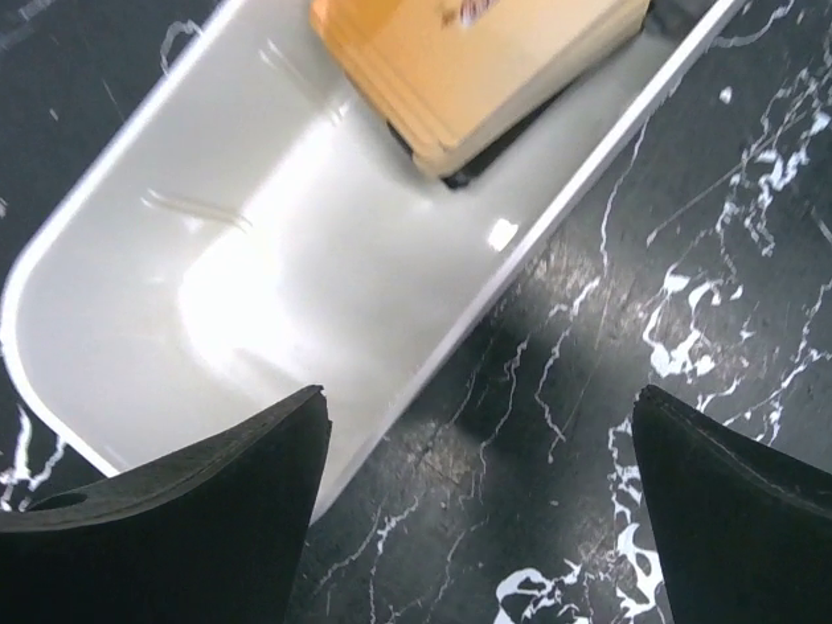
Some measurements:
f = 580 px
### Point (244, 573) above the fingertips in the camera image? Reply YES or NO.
NO

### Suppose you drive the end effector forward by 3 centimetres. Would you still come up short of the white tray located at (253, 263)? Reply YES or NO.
YES

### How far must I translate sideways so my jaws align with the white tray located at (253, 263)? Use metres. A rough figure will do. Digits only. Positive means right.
-0.08

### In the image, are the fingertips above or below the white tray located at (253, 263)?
below

